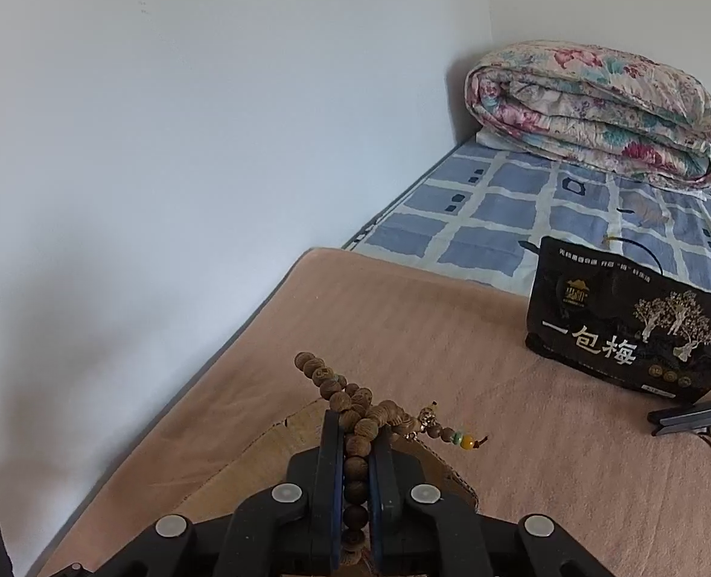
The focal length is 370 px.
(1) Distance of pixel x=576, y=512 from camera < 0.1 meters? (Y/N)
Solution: N
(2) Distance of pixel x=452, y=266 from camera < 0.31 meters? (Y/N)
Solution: N
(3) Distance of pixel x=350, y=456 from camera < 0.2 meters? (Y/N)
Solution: Y
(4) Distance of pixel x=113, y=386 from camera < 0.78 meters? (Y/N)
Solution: Y
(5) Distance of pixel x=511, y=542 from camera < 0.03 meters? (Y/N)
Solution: N
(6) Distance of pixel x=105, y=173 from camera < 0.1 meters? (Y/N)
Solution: N
